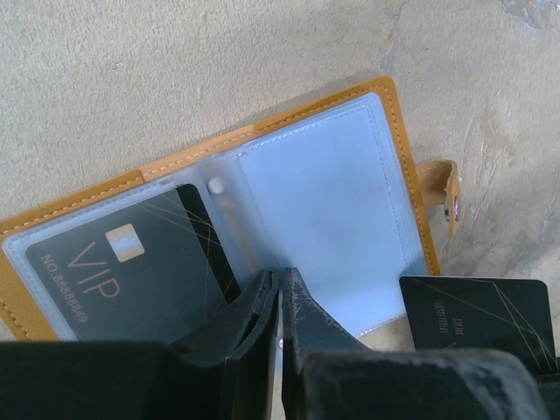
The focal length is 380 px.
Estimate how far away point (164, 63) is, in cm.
12.5
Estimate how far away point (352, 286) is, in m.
0.167
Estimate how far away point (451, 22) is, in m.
0.159
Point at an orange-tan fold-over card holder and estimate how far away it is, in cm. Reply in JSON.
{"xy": [303, 192], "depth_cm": 15.0}
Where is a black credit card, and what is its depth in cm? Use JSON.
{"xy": [467, 312], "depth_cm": 14.8}
